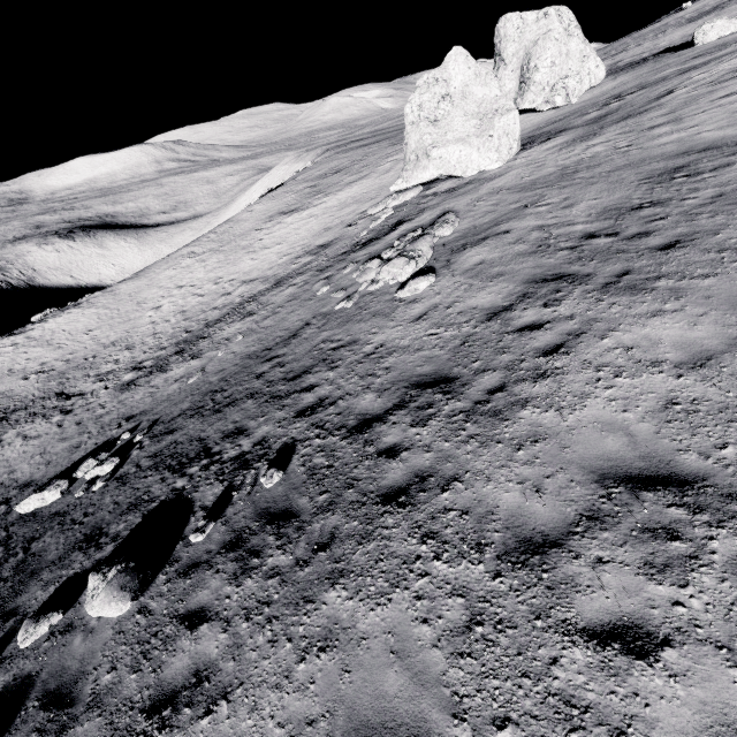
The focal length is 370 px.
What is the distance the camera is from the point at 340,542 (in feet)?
19.1

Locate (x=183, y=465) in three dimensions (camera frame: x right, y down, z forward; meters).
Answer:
(-5.19, 2.73, 10.35)

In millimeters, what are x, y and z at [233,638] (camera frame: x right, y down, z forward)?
(-1944, 3879, 5293)

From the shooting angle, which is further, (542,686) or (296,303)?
(296,303)

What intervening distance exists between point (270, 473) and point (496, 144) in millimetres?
19865

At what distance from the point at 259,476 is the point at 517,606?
586cm

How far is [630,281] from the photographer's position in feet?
25.7

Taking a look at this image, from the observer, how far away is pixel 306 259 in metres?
24.2

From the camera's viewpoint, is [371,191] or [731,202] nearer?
[731,202]

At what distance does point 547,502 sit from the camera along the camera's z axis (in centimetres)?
496

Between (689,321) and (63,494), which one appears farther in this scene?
(63,494)

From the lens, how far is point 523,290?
30.2ft

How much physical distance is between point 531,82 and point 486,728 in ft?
110

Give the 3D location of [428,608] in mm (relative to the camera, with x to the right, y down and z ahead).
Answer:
(742, 2947, 4523)

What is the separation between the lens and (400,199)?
75.0ft

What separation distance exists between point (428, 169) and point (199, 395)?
16788 millimetres

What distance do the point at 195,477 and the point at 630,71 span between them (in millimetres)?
36797

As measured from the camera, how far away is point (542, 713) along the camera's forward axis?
11.3ft

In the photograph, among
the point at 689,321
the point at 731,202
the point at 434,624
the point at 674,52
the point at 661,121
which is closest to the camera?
the point at 434,624

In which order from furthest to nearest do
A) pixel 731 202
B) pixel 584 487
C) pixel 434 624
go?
pixel 731 202 → pixel 584 487 → pixel 434 624

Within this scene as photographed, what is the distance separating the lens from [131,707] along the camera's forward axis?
5121mm

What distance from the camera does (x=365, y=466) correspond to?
23.0 ft

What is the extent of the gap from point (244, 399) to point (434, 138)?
17.5 metres
